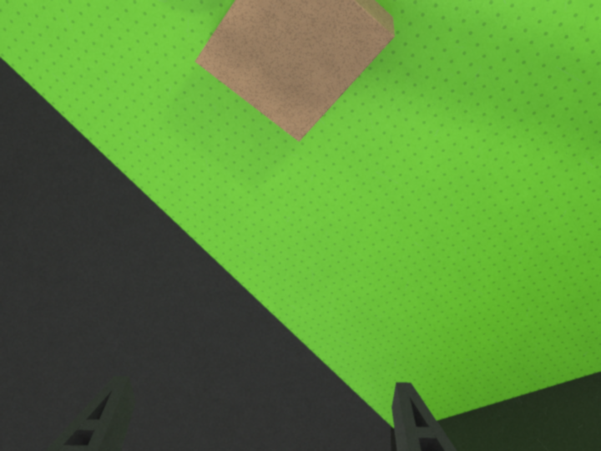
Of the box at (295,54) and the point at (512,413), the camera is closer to the box at (295,54).
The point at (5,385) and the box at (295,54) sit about 247.7 cm from each other.
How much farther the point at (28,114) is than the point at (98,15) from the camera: 102.3 cm.
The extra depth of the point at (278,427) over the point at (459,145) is 177.6 cm.
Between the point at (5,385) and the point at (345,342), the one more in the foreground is the point at (345,342).
